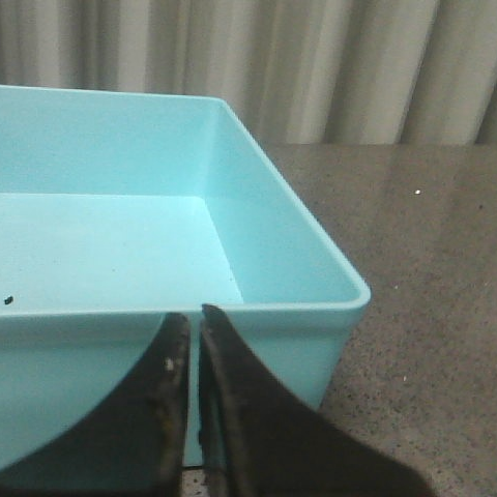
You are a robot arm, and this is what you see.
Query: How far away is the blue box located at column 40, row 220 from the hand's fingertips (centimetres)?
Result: 35.3cm
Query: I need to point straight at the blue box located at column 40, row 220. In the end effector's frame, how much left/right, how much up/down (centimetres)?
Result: left: 12.8cm, down: 7.7cm
